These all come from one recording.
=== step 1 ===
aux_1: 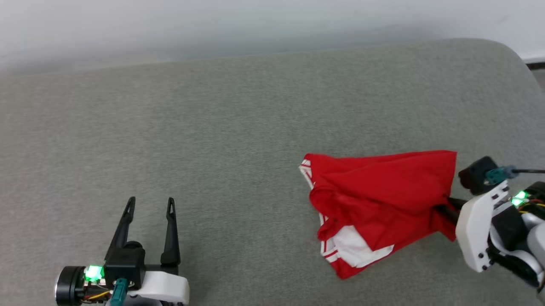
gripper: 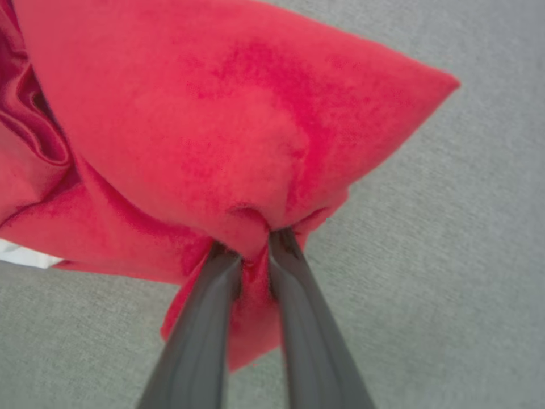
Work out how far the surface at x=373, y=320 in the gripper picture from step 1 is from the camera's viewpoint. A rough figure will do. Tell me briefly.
Roughly 16cm.
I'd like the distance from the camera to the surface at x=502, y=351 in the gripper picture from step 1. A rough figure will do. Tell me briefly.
Looks like 17cm.
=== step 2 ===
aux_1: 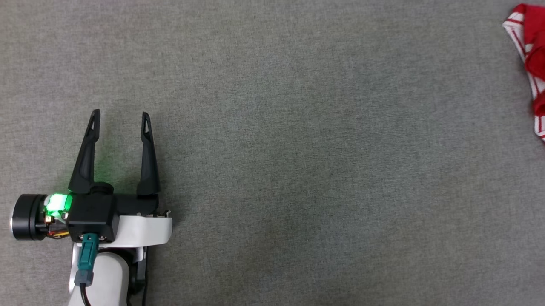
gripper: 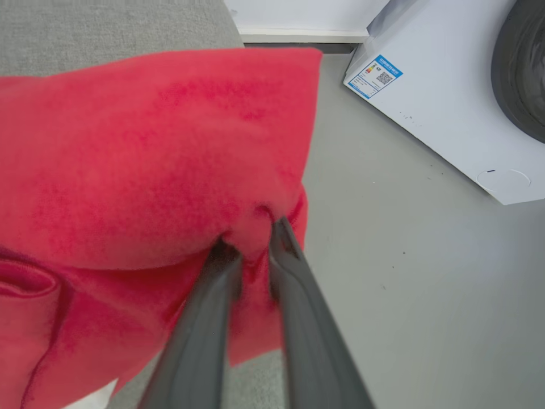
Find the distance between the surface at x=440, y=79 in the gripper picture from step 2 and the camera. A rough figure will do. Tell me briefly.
The depth is 53cm.
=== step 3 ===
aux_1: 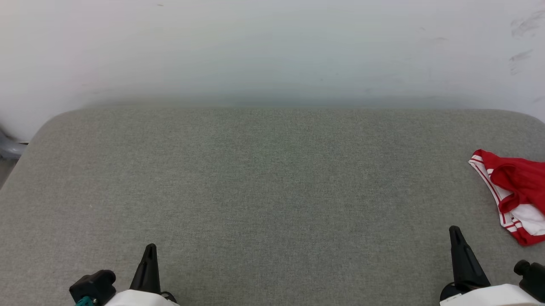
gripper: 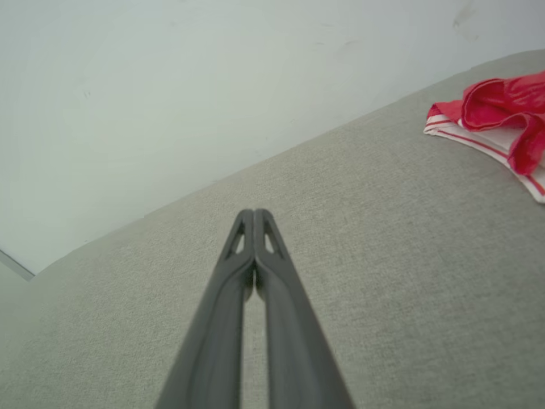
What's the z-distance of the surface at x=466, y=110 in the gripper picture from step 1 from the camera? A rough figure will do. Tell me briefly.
Estimated at 18cm.
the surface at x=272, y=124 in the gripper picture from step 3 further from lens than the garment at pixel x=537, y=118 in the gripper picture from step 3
Yes.
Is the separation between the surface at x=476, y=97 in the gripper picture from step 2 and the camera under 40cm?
No.
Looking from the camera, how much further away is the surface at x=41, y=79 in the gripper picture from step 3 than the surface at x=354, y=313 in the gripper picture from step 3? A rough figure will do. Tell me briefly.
It's 38cm farther away.
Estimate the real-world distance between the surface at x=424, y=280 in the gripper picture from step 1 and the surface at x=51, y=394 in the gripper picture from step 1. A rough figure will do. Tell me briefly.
Straight line: 22cm.
